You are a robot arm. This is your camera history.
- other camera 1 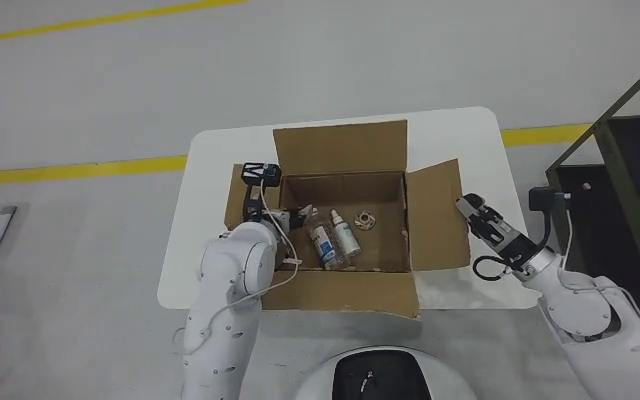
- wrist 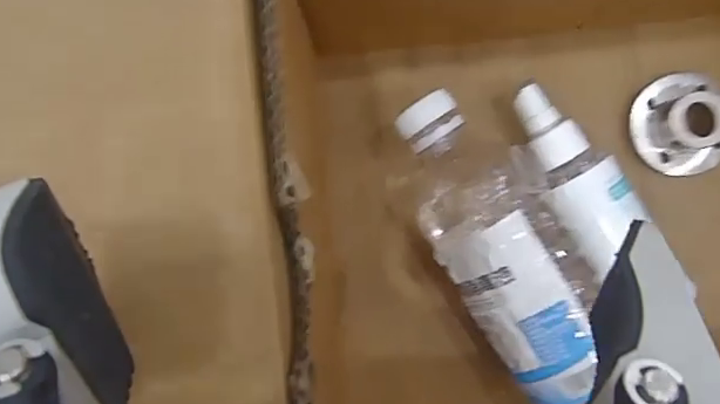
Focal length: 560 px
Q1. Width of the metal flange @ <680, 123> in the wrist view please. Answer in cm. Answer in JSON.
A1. {"result_cm": 5.9}

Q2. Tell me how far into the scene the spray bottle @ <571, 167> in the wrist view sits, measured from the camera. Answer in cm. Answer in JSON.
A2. {"result_cm": 28.2}

